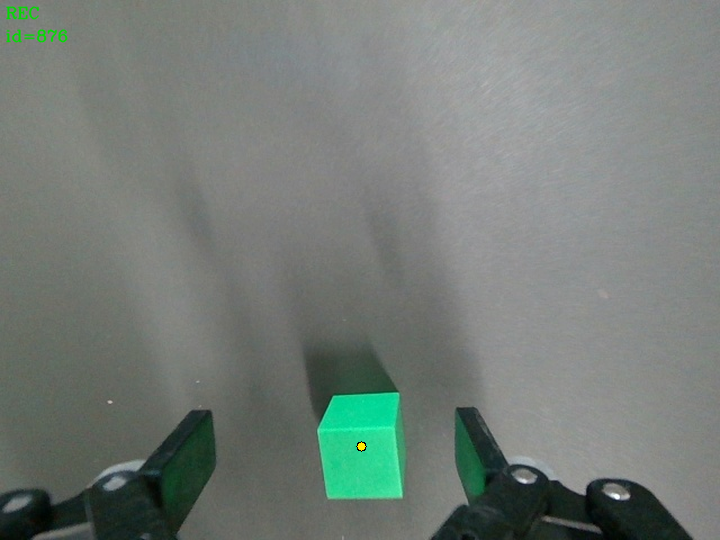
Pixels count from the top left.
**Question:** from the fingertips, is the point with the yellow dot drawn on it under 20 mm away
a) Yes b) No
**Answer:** b

